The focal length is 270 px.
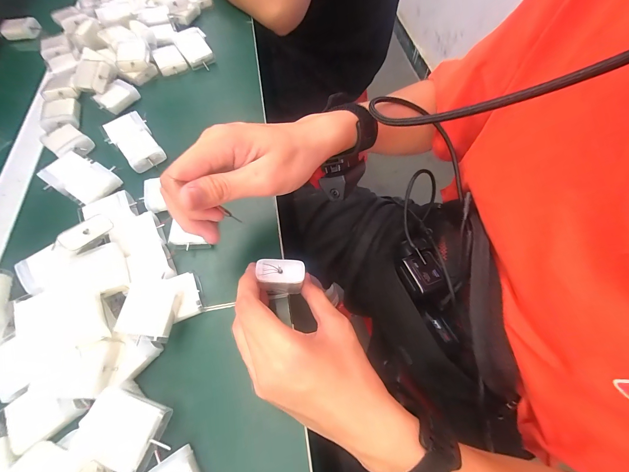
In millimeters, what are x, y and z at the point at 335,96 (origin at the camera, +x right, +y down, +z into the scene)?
(60, -391, 768)

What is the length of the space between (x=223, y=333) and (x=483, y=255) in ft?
0.970

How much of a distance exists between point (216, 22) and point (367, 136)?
0.452 meters

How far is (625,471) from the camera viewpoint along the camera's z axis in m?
0.207

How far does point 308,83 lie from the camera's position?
0.715 meters

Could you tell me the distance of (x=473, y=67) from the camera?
285 mm

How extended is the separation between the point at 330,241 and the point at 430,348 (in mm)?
226

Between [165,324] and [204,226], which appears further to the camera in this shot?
[165,324]

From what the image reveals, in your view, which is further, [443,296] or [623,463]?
[443,296]

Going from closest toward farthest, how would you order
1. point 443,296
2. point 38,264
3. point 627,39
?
point 627,39, point 38,264, point 443,296

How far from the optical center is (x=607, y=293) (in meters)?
0.194

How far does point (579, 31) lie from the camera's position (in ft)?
0.648

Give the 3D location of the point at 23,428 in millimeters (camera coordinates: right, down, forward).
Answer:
(-225, 149, 211)

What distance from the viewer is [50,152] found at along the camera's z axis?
346 mm

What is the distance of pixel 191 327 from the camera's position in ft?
0.922

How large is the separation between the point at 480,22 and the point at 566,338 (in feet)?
5.429

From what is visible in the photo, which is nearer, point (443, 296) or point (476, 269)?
point (476, 269)

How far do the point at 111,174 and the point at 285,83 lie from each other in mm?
511

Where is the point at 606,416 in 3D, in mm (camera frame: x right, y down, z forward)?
(227, 140, 213)

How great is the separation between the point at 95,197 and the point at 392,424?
37.7cm

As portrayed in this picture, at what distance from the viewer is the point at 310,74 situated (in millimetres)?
704

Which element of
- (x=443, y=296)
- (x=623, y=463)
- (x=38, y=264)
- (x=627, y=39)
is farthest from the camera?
(x=443, y=296)

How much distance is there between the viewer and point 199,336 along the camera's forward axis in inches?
11.06
